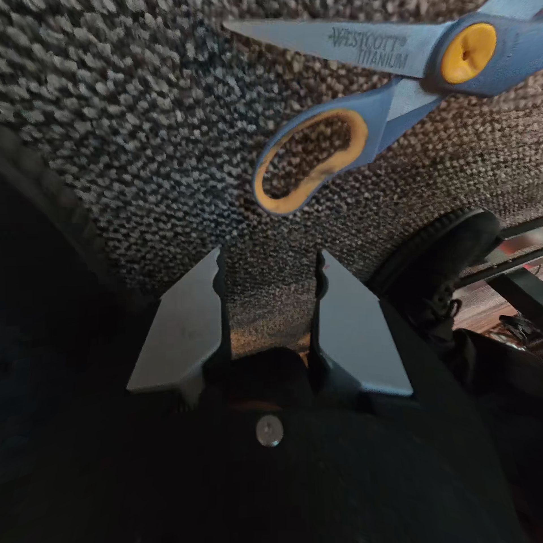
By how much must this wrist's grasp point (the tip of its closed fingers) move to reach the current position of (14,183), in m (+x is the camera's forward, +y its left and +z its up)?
(-0.065, 0.098, 0.019)

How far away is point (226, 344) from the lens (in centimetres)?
7.7

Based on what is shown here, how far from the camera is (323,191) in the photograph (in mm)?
186

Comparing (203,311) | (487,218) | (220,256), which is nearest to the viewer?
(203,311)

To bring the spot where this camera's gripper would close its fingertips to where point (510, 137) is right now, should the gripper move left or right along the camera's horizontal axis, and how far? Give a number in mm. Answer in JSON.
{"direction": "right", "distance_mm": 231}

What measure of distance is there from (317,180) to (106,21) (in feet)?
0.351

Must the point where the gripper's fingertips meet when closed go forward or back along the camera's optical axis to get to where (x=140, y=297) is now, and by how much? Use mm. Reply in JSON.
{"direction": "forward", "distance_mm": 49}

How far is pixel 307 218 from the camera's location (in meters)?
0.204

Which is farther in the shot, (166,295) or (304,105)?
(304,105)

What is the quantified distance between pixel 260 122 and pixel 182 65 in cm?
4.4

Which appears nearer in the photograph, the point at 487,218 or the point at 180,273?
the point at 180,273

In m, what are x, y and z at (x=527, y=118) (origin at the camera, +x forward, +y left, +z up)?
(0.206, -0.232, 0.138)

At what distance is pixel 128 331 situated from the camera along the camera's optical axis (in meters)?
0.078

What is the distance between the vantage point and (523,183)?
303 mm

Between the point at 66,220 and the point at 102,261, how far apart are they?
32 millimetres

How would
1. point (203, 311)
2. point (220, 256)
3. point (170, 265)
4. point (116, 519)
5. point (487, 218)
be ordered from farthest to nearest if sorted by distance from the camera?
point (487, 218) > point (170, 265) > point (220, 256) > point (203, 311) > point (116, 519)

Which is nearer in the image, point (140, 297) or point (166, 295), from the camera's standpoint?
point (166, 295)

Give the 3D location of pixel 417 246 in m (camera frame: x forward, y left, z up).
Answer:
(0.295, -0.189, 0.033)

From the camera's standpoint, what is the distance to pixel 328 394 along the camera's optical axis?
6.0cm

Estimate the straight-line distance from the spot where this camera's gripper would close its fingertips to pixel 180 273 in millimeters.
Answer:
93

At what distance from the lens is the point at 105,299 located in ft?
0.399

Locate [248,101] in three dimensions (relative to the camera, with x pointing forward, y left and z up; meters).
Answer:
(0.119, 0.012, 0.088)

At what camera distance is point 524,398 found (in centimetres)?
24.0

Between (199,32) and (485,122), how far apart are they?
9.23 inches

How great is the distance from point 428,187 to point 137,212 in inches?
10.44

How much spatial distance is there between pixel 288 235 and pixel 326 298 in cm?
12.6

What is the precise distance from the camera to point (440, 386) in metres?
0.062
